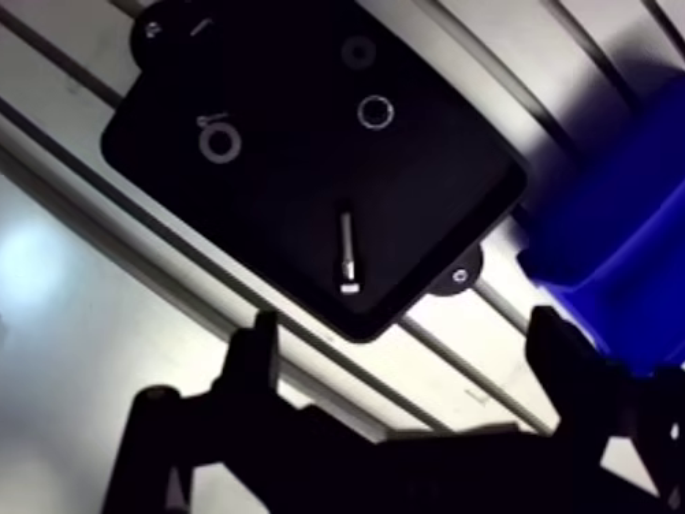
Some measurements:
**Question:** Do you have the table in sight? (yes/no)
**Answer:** Yes.

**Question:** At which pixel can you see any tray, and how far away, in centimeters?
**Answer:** (434,164), 28.4 centimetres

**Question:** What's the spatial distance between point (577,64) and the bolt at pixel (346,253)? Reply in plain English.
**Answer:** The 3D distance between point (577,64) and the bolt at pixel (346,253) comes to 17.2 centimetres.

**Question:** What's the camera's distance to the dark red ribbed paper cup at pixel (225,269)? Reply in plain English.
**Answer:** I can't tell, because I don't see any dark red ribbed paper cup.

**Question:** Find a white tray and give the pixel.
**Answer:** This photo doesn't show any white tray.

